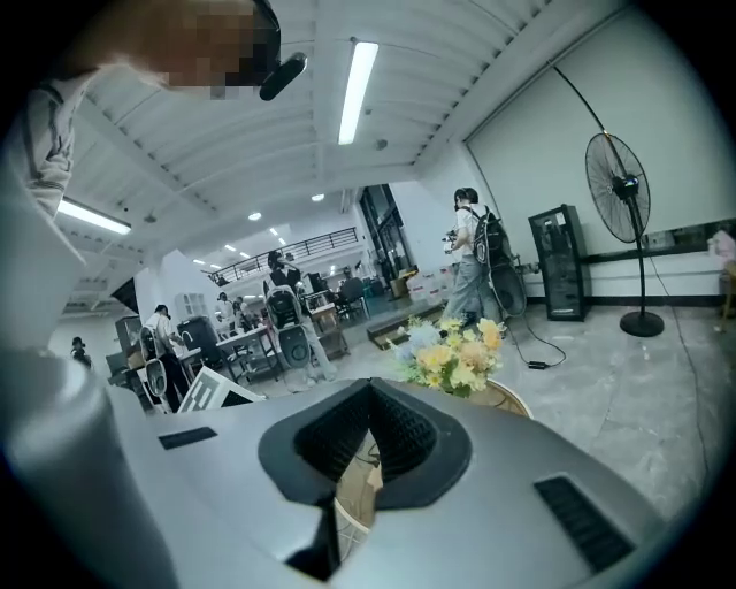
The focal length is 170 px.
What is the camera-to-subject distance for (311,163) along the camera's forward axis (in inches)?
86.34

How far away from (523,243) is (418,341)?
2.623 metres

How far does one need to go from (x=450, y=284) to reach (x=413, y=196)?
2.118 meters

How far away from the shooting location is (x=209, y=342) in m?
2.570

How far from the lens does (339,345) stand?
2.576 m

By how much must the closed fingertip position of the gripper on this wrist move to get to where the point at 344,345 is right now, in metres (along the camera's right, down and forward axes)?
(-0.359, 0.696, 2.456)

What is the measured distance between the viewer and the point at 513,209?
1.847 metres

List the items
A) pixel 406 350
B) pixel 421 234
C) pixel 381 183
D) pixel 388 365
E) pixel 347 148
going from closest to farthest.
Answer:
pixel 406 350 → pixel 388 365 → pixel 347 148 → pixel 381 183 → pixel 421 234

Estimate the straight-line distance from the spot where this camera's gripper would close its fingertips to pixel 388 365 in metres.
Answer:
1.835

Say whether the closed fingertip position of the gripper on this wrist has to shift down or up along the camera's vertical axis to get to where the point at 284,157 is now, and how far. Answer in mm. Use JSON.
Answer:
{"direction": "up", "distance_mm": 1923}

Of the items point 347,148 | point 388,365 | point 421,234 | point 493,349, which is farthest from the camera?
point 421,234

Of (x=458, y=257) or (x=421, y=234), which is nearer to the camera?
(x=458, y=257)

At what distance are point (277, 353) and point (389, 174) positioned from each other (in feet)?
12.024

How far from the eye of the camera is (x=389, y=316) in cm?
296.7

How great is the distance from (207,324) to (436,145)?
5216 millimetres

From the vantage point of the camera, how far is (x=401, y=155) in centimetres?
258.3

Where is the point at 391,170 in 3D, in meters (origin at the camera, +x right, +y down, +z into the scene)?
(0.428, -2.353, 2.880)

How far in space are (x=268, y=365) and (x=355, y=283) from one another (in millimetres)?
2150

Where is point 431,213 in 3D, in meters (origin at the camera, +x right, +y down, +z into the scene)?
(1.246, -1.633, 3.177)

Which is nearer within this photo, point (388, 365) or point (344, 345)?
point (388, 365)

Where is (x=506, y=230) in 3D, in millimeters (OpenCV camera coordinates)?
(1994, -945, 2073)

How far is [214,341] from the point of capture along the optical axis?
2662 millimetres

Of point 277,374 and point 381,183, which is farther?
point 381,183

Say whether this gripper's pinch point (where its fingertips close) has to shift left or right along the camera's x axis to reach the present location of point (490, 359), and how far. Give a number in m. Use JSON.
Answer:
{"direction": "right", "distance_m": 0.231}

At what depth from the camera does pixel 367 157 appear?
2417 mm

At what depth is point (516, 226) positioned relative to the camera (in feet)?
6.190

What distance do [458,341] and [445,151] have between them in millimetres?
3259
